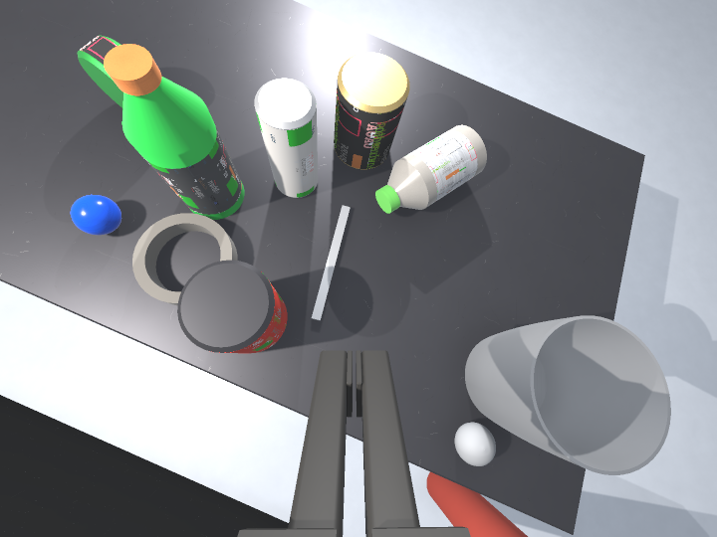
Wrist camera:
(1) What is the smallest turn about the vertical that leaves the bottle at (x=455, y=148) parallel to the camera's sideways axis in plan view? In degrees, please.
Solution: 35
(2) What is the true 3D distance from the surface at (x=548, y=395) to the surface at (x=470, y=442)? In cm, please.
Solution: 11.8
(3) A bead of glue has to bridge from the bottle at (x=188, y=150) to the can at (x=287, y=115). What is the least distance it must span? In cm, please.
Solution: 3.8
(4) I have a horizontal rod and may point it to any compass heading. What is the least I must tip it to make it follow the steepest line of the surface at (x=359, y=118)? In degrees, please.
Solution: 90
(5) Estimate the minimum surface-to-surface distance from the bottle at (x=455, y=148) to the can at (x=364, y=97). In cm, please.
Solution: 2.1
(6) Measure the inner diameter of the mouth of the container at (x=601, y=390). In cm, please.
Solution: 10.8
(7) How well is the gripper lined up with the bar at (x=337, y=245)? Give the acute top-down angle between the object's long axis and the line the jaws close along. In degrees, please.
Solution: 77
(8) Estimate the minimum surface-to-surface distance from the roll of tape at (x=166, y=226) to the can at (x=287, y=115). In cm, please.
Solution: 8.1
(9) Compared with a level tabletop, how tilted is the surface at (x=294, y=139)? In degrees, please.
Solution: 90
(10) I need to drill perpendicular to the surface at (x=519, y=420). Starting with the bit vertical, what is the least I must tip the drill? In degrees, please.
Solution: 89
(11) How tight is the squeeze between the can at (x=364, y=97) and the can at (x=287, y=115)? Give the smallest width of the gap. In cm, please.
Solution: 3.5
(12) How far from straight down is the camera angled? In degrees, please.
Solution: 16
